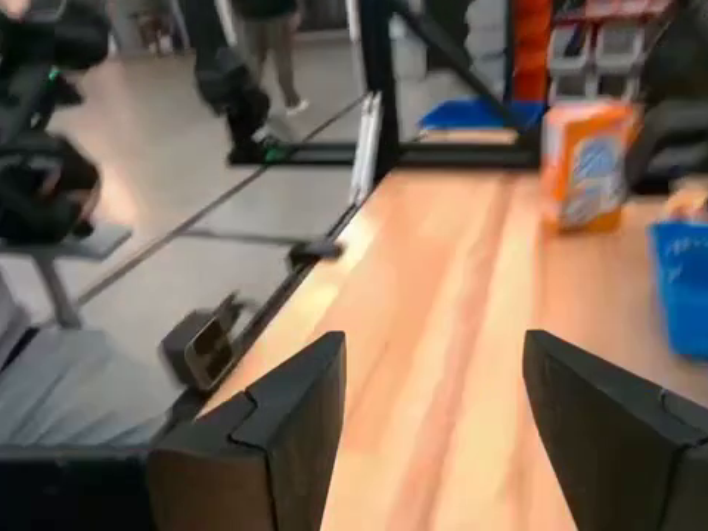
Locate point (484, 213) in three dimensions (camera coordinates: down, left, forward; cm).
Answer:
(-6.2, -15.4, 54.9)

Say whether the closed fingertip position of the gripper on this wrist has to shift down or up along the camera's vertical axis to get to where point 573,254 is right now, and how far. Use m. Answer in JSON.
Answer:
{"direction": "up", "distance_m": 0.030}

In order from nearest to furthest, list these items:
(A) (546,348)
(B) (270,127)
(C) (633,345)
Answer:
(A) (546,348)
(C) (633,345)
(B) (270,127)

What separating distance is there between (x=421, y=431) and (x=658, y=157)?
21.3 cm

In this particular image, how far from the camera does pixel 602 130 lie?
16.84 inches

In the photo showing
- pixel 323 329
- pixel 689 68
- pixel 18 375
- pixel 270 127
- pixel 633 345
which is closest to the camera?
pixel 689 68

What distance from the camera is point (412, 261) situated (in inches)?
19.04

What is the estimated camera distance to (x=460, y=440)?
0.976 feet

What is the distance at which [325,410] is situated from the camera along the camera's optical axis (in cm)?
8.3

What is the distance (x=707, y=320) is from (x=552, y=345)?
272 mm

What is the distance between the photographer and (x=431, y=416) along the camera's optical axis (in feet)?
1.04

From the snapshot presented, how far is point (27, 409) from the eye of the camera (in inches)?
25.40

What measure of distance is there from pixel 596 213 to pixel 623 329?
157mm

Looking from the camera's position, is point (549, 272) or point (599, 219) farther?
point (599, 219)

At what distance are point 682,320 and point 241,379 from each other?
1.050 feet

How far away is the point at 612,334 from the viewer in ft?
1.16

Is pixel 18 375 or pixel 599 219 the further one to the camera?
pixel 18 375

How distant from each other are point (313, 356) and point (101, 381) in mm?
733

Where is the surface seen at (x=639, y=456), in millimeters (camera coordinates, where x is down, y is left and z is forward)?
(26, -39, 61)

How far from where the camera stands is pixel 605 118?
423mm

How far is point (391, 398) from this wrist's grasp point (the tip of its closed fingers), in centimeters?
24.1

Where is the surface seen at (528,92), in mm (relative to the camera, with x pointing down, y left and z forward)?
(-908, -917, 2421)

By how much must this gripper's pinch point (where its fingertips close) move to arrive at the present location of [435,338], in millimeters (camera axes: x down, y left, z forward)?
(40, -49, 274)

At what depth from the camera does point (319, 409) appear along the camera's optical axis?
7.9 cm

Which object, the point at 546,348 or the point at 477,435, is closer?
the point at 546,348

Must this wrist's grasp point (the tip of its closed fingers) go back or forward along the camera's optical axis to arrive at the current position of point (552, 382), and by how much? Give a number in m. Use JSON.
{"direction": "back", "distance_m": 0.021}

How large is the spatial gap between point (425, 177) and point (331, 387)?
0.60 metres
